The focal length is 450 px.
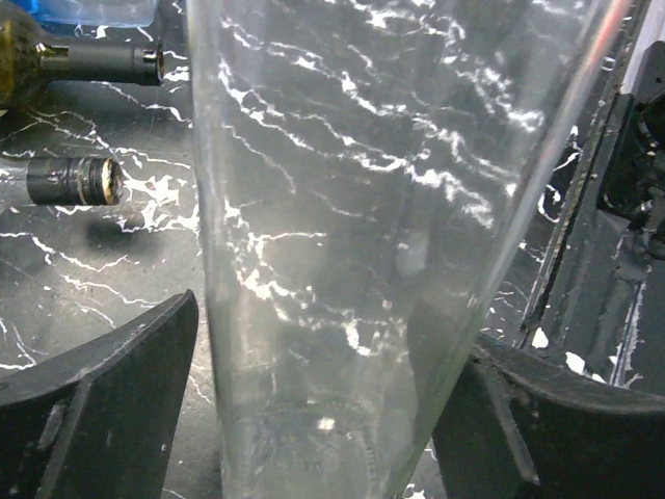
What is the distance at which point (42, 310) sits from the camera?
27.9 centimetres

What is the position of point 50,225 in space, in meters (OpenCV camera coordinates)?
(-0.195, -0.017, 0.298)

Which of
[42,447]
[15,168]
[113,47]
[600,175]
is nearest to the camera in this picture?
[42,447]

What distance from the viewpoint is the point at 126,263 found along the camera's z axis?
0.977ft

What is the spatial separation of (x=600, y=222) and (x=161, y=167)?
346mm

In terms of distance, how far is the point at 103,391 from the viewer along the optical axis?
8.2 cm

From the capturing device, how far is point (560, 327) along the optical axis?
1.102 ft

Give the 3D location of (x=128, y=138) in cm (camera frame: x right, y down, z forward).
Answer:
(-15.3, -8.3, 32.9)

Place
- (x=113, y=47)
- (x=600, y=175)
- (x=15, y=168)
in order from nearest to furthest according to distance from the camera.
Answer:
1. (x=15, y=168)
2. (x=113, y=47)
3. (x=600, y=175)

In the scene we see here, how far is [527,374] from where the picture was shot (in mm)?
88

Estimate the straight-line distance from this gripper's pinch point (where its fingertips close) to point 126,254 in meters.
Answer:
0.20

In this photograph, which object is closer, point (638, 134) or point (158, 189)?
point (158, 189)

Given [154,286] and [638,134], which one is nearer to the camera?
[154,286]

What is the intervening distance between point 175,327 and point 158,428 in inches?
1.09

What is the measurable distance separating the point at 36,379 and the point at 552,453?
3.43 inches

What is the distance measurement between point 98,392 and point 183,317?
0.06 meters

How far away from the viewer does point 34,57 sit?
0.932 feet

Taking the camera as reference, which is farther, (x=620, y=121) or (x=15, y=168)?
(x=620, y=121)

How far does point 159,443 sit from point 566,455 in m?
0.10

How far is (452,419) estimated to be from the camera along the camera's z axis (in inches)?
4.33

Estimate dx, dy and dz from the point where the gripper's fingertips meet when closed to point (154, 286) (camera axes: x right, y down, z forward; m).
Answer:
(-0.109, 0.006, 0.147)

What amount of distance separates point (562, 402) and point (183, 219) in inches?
11.35

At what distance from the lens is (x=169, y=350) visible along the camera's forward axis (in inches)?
4.76

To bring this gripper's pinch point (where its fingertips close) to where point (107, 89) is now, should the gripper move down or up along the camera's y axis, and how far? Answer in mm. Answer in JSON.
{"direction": "up", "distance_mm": 143}

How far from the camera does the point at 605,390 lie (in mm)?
83

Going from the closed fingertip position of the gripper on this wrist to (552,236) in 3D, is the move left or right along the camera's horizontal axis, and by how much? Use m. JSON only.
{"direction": "right", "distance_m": 0.182}

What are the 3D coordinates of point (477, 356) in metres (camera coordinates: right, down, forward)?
(0.031, 0.023, 0.098)
